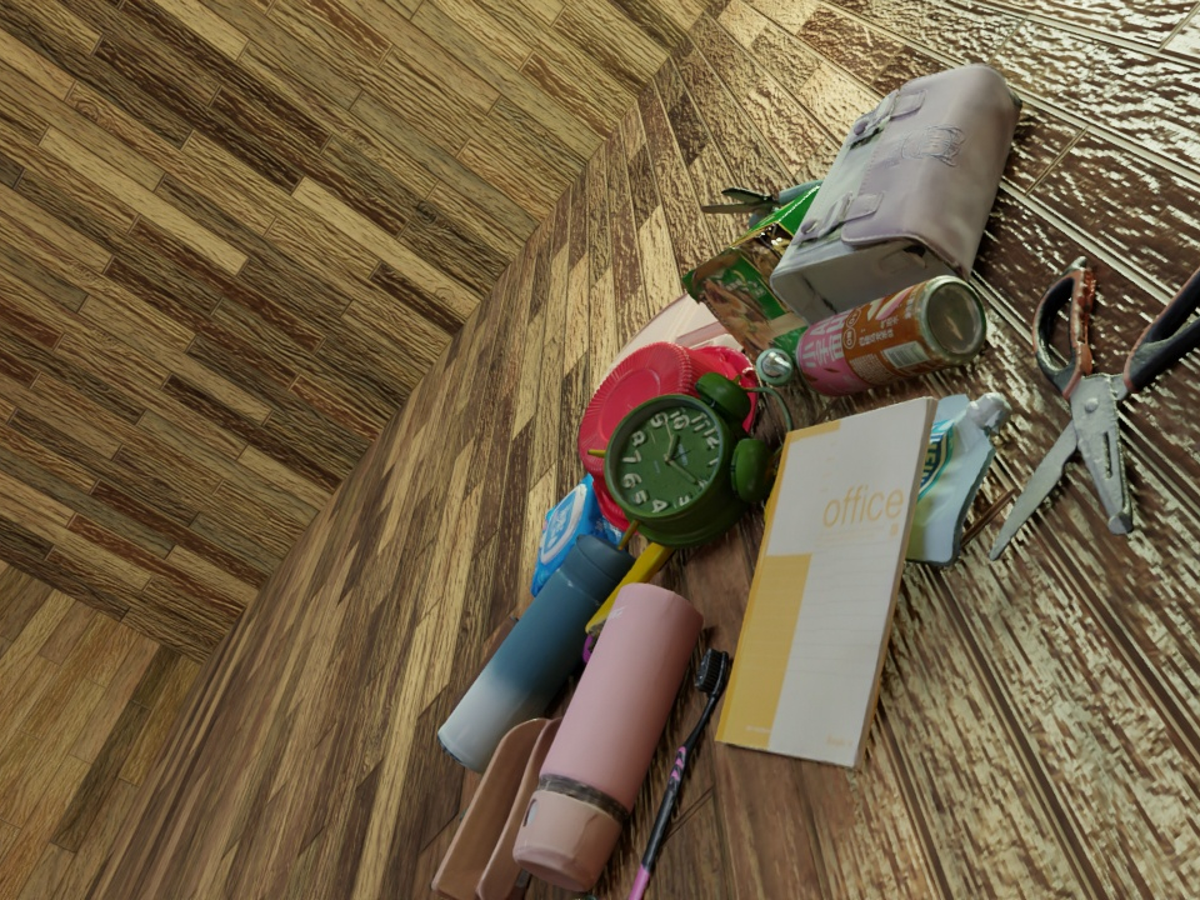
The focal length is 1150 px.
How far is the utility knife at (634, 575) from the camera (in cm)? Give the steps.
Opposite edges: (663, 546), (590, 635)
Physical size across the line of sight ≈ 9.0 cm
Apparent size = √((663 − 590)² + (635 − 546)²) = 115 px
Depth = focal length × physical size / apparent size = 1150 × 9.0 / 115 = 90.0 cm
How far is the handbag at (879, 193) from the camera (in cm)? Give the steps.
Opposite edges: (972, 63), (838, 314)
Physical size across the line of sight ≈ 21.2 cm
Apparent size = √((972 − 838)² + (314 − 63)²) = 285 px
Depth = focal length × physical size / apparent size = 1150 × 21.2 / 285 = 85.5 cm
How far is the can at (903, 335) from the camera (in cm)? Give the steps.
Opposite edges: (797, 365), (984, 310)
Physical size across the line of sight ≈ 13.3 cm
Apparent size = √((984 − 797)² + (365 − 310)²) = 195 px
Depth = focal length × physical size / apparent size = 1150 × 13.3 / 195 = 78.4 cm
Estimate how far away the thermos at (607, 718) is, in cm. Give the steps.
Opposite edges: (669, 589), (547, 883)
Physical size across the line of sight ≈ 21.5 cm
Apparent size = √((669 − 547)² + (883 − 589)²) = 318 px
Depth = focal length × physical size / apparent size = 1150 × 21.5 / 318 = 77.8 cm
